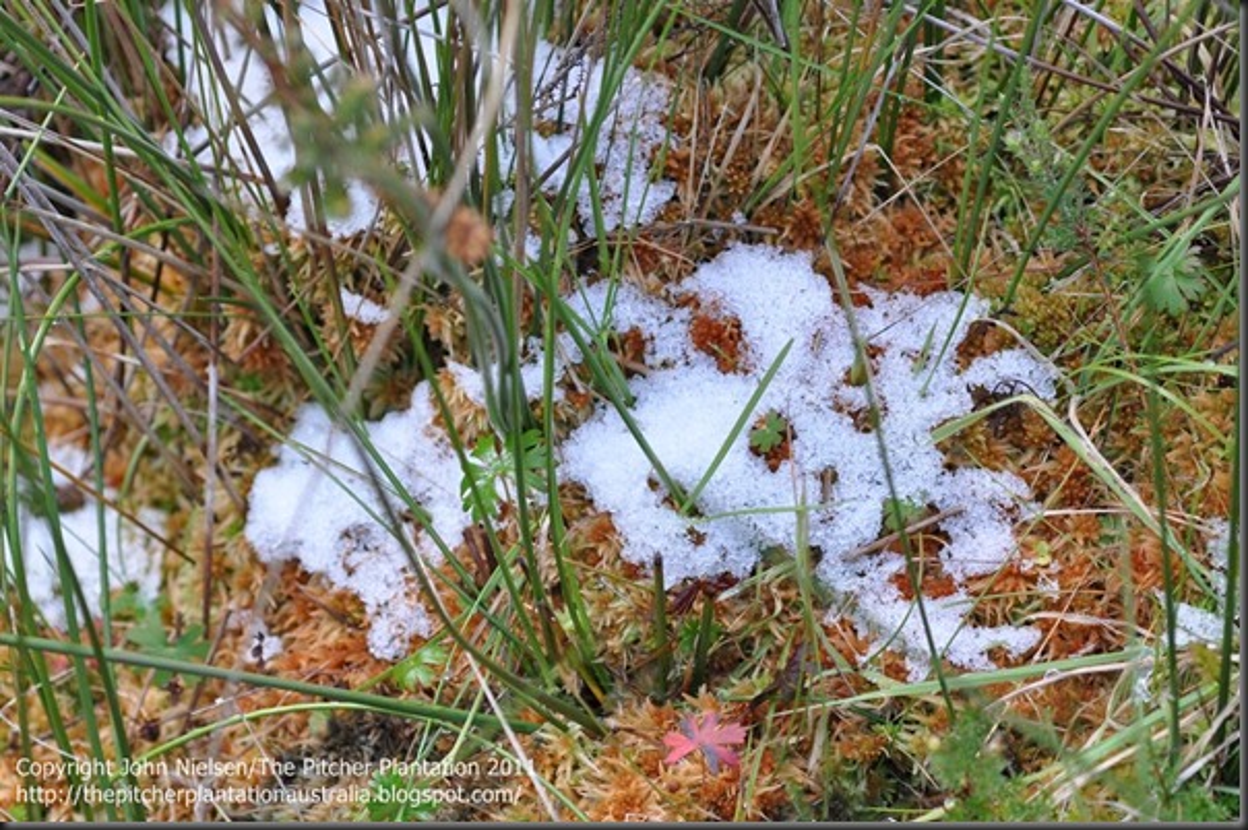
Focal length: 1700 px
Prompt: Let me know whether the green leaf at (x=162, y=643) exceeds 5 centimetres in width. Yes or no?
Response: no

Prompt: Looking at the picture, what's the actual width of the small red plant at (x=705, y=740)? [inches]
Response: Around 1.0 inches across.

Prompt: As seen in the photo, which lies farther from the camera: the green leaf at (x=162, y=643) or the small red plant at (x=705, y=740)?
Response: My answer is the green leaf.

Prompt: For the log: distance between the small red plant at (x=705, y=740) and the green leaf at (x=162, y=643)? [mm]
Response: 234 millimetres

